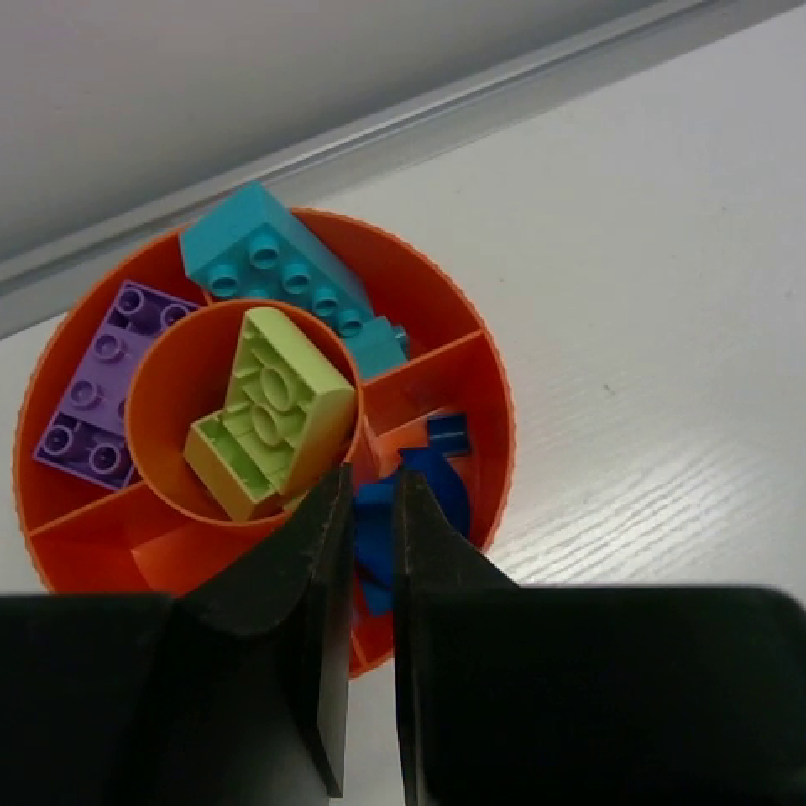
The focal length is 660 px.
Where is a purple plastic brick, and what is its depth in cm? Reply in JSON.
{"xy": [81, 444], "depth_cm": 19.8}
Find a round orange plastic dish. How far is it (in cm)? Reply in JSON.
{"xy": [155, 536], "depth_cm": 24.4}
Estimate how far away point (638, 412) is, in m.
0.292
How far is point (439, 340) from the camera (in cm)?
23.7
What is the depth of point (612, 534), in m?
0.278
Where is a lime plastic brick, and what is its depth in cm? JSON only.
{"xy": [286, 418], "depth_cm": 18.2}
